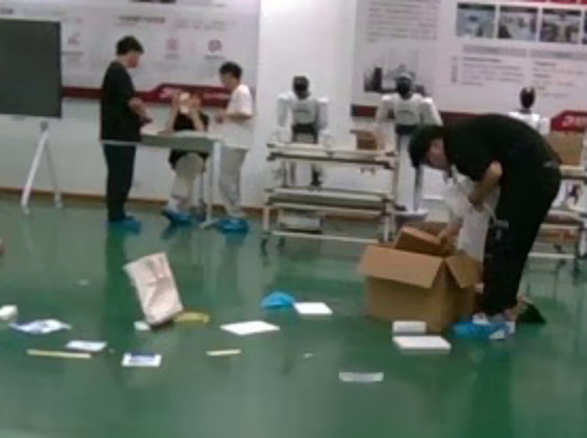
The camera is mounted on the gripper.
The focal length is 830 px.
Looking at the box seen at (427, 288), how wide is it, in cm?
62.9 cm wide.
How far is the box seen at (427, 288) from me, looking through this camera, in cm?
I'd say 436.2 cm.
